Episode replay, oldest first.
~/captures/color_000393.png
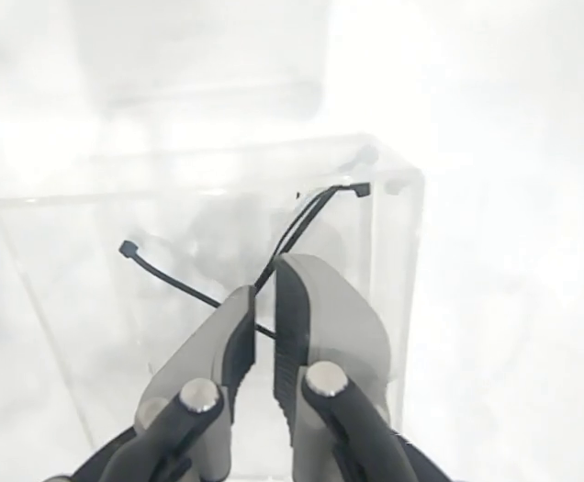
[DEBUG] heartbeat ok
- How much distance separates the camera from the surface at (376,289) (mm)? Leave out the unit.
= 138
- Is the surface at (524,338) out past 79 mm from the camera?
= yes
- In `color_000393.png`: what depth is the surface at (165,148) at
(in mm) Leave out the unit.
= 121
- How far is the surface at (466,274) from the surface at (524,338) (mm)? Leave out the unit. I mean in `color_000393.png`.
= 34
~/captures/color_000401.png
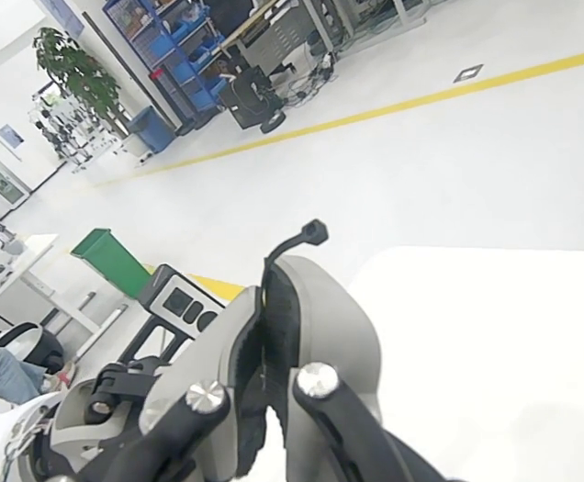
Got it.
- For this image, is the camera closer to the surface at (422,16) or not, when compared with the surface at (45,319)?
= no
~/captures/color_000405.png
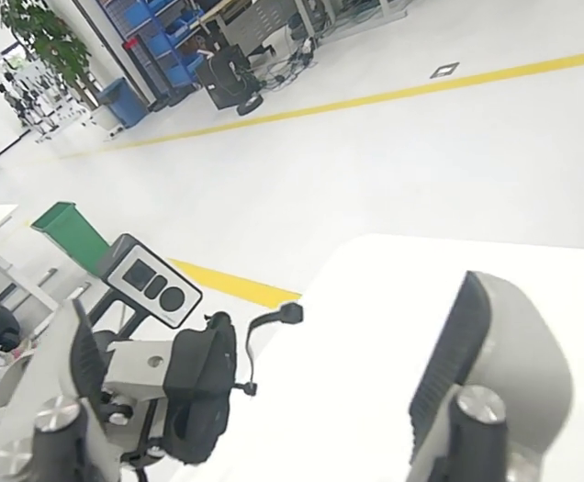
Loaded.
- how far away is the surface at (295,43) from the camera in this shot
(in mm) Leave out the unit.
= 4032
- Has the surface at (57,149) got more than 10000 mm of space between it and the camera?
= no
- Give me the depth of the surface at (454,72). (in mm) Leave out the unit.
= 2372
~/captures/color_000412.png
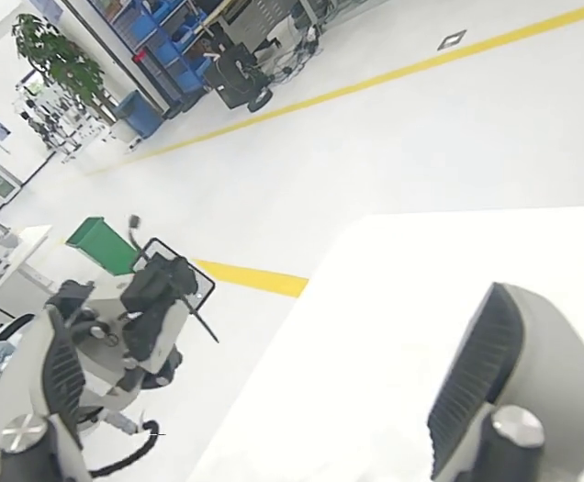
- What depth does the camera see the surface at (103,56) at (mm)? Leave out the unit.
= 4807
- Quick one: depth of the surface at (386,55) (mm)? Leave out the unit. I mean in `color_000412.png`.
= 2797
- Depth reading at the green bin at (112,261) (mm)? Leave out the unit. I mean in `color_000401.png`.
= 2437
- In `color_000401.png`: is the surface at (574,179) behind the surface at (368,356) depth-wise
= yes
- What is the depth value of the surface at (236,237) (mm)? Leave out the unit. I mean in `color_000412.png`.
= 2287
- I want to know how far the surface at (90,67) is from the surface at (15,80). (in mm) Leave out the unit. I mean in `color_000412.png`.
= 1867
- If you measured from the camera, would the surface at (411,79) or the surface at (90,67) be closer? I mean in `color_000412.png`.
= surface at (411,79)
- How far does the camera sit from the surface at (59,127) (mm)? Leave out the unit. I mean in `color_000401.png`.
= 5892
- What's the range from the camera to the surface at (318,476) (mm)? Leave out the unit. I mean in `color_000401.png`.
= 82
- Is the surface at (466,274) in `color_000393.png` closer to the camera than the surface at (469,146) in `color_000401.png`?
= yes
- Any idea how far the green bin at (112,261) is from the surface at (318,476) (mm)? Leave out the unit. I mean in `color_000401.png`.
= 2610
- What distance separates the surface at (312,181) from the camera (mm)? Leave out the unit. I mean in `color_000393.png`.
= 125
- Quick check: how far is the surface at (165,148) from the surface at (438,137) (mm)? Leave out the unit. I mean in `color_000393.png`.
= 78
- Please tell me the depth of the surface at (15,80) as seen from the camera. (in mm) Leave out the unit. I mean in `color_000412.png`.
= 5884
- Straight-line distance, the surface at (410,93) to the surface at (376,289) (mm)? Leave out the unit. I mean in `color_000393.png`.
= 60
